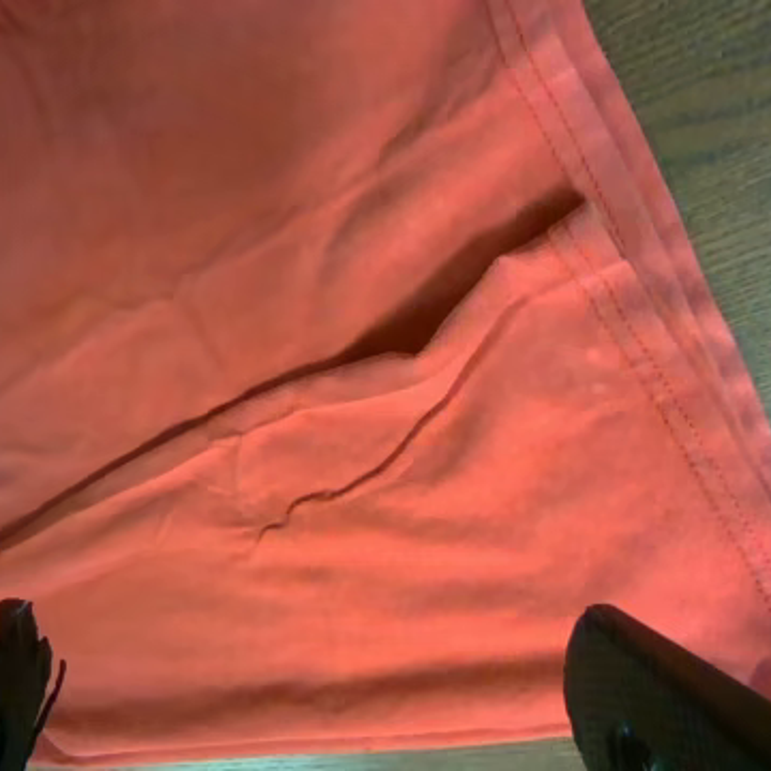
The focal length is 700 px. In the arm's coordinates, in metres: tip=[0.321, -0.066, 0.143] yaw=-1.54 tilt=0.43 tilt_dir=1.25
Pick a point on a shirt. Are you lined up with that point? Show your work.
Shirt: pixel (266, 322)
Spot straight below the gripper: (486, 372)
Offset right in the picture ≈ -0.081 m
Offset up in the picture ≈ 0.010 m
Picture right, in the arm's axes = (cos(yaw), sin(yaw)) = (cos(-1.54), sin(-1.54)) = (0.031, -1.000)
Picture up, in the arm's axes = (-sin(yaw), cos(yaw)) = (1.000, 0.031)
Move = offset right * picture right + offset up * picture up = -0.081 * (0.031, -1.000) + 0.010 * (1.000, 0.031) = (0.007, 0.081) m
New position = tip + move = (0.321, -0.066) + (0.007, 0.081) = (0.328, 0.015) m
Length of the move = sqrt(0.007^2 + 0.081^2) = 0.081 m
Lined up (within 0.02 m)? 0.081 >= 0.02, so no
